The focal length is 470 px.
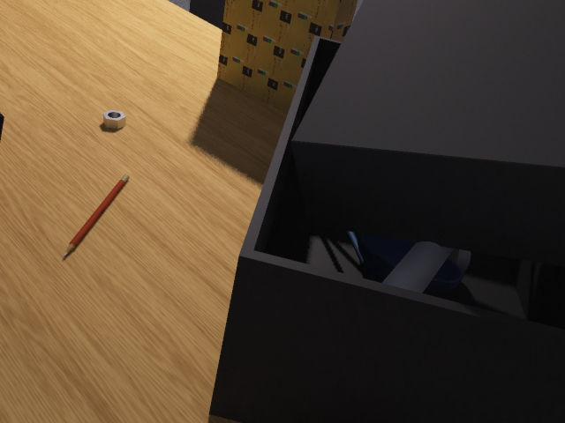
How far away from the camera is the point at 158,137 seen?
64.4 centimetres

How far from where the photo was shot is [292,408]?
1.108 feet

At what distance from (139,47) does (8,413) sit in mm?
696

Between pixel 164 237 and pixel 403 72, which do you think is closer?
pixel 403 72

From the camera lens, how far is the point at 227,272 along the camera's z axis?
0.48 metres

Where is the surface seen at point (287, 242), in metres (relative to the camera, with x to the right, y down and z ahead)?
(0.005, 0.035, 0.525)

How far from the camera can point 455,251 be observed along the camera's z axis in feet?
1.65

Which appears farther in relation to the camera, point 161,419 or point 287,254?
point 287,254

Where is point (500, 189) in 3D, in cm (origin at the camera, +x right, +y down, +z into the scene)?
(13.3, -1.4, 29.1)

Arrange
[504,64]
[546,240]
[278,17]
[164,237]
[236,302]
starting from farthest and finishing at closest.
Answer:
1. [278,17]
2. [164,237]
3. [504,64]
4. [546,240]
5. [236,302]

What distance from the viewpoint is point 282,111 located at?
0.78 meters

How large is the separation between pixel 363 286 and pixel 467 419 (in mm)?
136

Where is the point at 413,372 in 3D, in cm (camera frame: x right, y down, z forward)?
(8.1, 9.9, 29.2)

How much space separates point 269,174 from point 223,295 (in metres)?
0.17

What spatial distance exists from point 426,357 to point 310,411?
101 millimetres

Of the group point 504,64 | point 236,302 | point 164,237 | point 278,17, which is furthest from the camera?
point 278,17

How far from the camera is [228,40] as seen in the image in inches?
30.70

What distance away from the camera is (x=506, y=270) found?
22.06 inches

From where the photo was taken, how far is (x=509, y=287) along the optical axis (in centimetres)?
53.8

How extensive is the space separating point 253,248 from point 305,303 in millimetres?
44

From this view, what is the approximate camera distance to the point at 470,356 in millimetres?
275

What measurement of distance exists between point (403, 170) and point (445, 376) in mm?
130

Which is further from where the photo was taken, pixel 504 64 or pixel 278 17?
pixel 278 17
